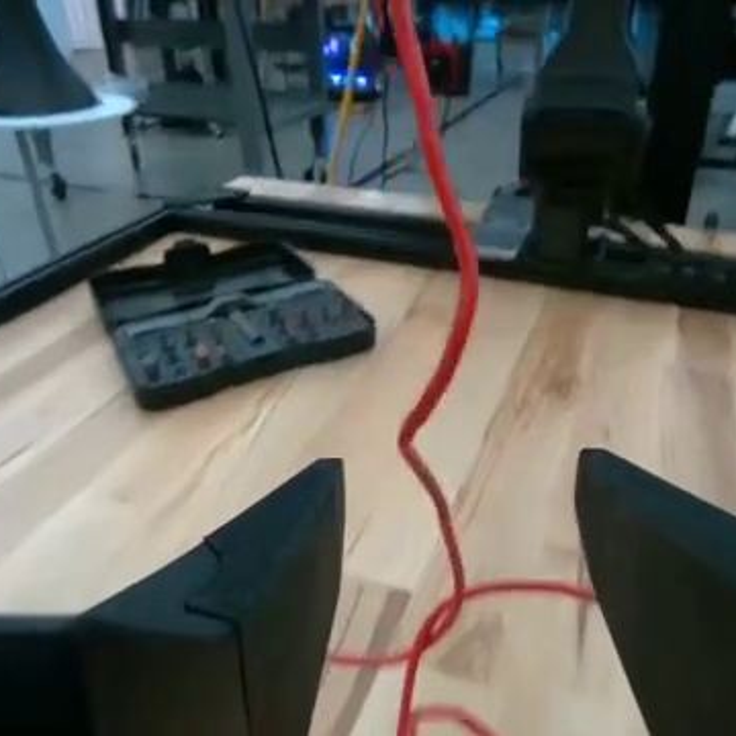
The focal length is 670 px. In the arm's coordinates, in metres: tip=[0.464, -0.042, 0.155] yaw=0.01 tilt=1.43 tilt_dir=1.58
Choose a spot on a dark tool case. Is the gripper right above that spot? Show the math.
Dark tool case: pixel (221, 317)
Where the gripper would land: below the picture
Offset right in the picture ≈ -0.130 m
Offset up in the picture ≈ 0.321 m
Picture right, in the arm's axes = (cos(yaw), sin(yaw)) = (cos(0.01), sin(0.01)) = (1.000, 0.010)
Picture up, in the arm's axes = (-sin(yaw), cos(yaw)) = (-0.010, 1.000)
Move = offset right · picture right + offset up · picture up = -0.130 · (1.000, 0.010) + 0.321 · (-0.010, 1.000) = (-0.133, 0.320) m
Goal = tip + move = (0.464, -0.042) + (-0.133, 0.320) = (0.331, 0.278) m
Length of the move = √((-0.133)² + 0.320²) = 0.347 m
Lined up (within 0.02 m)? 0.347 ≥ 0.02, so no
